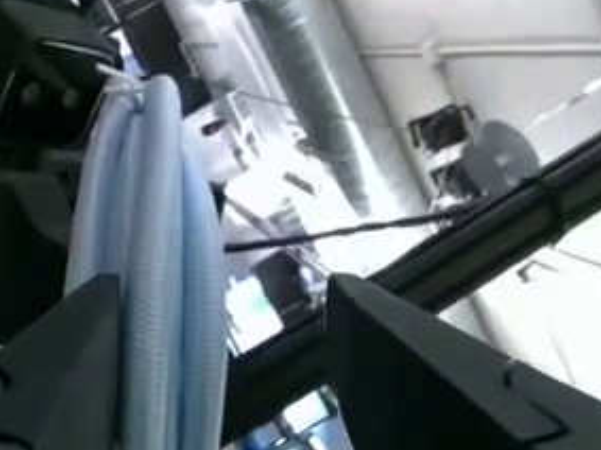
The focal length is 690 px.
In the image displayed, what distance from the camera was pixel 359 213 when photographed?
502.6 centimetres

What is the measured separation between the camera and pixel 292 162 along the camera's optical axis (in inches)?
208.59

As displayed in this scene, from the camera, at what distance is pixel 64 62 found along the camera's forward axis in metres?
0.243

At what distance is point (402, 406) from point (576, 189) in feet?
1.437

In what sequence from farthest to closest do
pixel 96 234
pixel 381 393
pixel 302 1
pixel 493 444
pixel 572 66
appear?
1. pixel 302 1
2. pixel 572 66
3. pixel 96 234
4. pixel 381 393
5. pixel 493 444

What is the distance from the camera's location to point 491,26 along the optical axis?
346.0 centimetres

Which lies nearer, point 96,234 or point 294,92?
point 96,234

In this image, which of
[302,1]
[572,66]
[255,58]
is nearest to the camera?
[572,66]

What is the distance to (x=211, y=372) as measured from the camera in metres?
0.111

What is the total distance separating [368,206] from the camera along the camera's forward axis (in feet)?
16.100

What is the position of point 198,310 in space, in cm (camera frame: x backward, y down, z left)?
(-11.1, 1.4, 1.7)

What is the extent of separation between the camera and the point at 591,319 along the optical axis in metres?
4.003

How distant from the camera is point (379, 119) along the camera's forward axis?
4.631 m

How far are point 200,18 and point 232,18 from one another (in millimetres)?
332

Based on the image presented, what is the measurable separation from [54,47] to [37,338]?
18.7 cm

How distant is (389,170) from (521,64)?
1.405 metres

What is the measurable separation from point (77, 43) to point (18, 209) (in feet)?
0.248

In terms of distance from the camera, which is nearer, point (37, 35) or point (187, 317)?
point (187, 317)

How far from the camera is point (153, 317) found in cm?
10.2

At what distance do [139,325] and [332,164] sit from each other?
15.999ft

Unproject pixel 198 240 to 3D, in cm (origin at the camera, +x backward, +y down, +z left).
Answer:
(-11.4, 0.3, 1.7)

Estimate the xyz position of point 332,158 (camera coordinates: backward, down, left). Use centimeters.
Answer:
(-489.8, -46.9, -19.5)

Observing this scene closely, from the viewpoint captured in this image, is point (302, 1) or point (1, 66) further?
point (302, 1)
